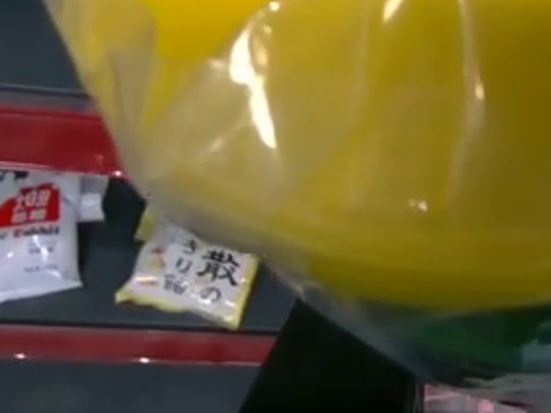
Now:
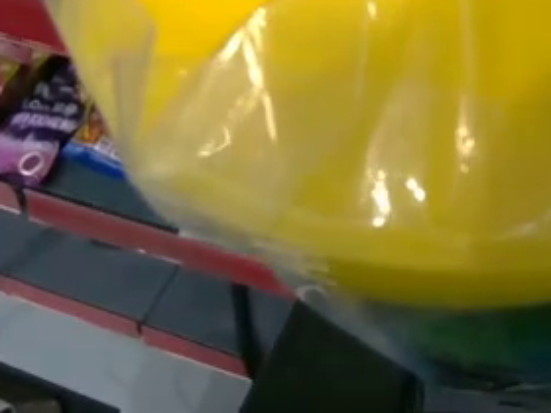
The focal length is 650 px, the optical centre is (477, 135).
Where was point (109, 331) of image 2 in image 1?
out of view
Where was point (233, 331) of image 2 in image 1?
out of view
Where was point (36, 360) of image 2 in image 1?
out of view
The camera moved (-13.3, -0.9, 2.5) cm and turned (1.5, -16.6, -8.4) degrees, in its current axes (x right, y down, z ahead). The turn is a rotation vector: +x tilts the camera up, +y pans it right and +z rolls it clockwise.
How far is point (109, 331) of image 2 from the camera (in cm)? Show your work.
Same point in image 1: out of view, so can't triangulate
Estimated depth ≈ 117.6 cm
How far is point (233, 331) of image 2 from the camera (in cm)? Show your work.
Same point in image 1: out of view, so can't triangulate
Estimated depth ≈ 111.1 cm
